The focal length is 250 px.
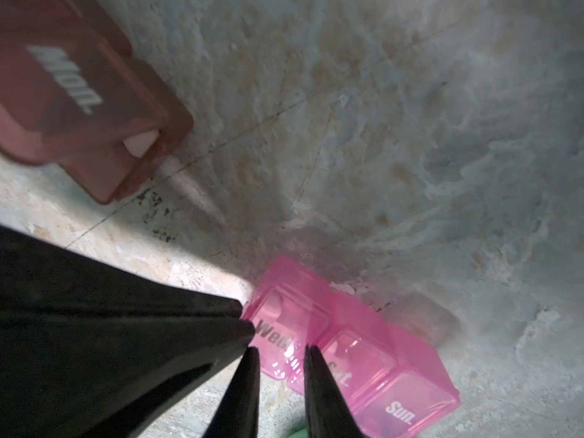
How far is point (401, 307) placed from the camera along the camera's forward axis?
0.11 metres

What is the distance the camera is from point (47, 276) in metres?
0.05

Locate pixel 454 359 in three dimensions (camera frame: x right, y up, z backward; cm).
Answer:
(7.2, -5.8, -11.9)

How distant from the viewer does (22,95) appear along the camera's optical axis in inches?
2.23

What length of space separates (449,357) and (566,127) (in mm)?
92

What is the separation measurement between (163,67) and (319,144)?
5.5 cm

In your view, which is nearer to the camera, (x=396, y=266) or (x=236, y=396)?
(x=236, y=396)

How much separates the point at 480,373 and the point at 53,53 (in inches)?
7.51

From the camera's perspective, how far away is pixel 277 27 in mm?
72

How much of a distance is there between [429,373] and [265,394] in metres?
0.08

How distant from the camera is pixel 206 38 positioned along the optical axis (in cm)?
7.4

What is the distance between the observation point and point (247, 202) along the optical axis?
3.67 inches

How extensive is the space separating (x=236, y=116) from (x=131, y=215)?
2.31 inches

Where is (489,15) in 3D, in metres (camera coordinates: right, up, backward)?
(0.052, 0.050, -0.071)

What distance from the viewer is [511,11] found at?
0.07m

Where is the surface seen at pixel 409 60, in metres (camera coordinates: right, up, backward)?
(0.033, 0.042, -0.075)

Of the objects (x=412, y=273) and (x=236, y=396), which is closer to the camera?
(x=236, y=396)

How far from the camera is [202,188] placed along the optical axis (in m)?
0.09

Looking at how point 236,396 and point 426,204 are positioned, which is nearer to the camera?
point 236,396

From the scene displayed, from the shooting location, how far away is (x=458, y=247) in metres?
0.10
